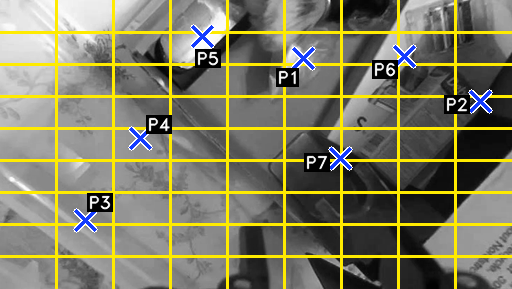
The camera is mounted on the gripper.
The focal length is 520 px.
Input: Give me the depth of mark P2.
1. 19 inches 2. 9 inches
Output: 1
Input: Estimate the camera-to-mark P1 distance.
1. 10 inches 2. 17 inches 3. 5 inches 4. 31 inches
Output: 2
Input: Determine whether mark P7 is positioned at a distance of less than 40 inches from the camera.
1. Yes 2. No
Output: 1
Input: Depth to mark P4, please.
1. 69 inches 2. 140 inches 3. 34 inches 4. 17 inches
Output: 4
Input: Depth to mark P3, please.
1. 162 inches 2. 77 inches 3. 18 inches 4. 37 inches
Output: 3
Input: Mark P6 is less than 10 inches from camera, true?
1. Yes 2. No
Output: 2
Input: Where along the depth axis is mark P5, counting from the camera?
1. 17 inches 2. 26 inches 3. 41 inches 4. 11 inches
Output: 1
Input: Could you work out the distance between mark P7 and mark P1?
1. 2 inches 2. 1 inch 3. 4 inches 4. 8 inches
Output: 3
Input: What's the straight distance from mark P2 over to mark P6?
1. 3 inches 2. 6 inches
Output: 1
